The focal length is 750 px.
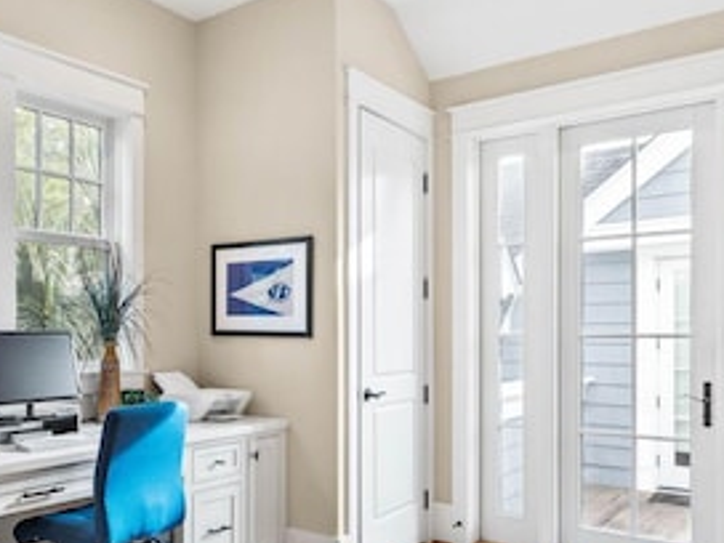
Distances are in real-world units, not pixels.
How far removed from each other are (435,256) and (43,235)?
7.39 feet

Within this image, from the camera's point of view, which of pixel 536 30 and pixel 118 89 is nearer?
pixel 118 89

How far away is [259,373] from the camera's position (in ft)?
12.6

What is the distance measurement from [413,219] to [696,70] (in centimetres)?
141

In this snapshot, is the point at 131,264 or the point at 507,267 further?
the point at 507,267

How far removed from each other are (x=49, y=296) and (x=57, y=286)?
2.8 inches

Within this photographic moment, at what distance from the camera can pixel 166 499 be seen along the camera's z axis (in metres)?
2.56

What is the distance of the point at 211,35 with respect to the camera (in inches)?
165

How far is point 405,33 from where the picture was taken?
14.7ft

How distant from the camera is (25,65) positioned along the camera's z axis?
3.18 m

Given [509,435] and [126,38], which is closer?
[126,38]

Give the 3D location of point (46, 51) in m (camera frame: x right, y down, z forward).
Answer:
(-1.44, -1.01, 3.28)

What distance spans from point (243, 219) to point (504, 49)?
5.48ft

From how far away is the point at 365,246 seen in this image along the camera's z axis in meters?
3.91

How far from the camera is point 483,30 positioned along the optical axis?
172 inches

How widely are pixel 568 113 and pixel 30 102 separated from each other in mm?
2722

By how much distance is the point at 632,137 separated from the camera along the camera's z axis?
4.27 meters

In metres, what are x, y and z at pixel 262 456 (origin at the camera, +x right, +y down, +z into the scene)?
(-0.49, 0.90, 3.57)

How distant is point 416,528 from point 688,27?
2.83 meters

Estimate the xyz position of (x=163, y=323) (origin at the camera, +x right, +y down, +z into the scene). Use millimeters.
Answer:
(-1056, 274, 3840)

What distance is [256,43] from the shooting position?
4019 mm
